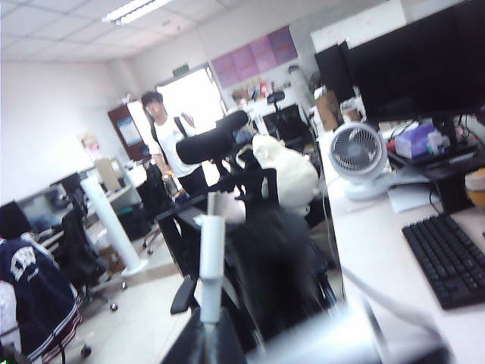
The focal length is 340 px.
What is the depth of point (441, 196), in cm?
107.7
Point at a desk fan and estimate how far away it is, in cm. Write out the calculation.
Location: (358, 147)
Edge pixels: (350, 123), (369, 199)
Size in the image = sqrt((369 - 350)^2 + (199 - 123)^2) = 78 px
Real size ≈ 31.5 cm
Distance from the camera = focal length * real size / size in the image = 340 * 31.5 / 78 = 137.3 cm
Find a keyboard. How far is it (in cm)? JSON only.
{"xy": [452, 262], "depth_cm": 81.2}
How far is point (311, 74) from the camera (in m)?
6.347
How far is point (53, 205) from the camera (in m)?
3.489
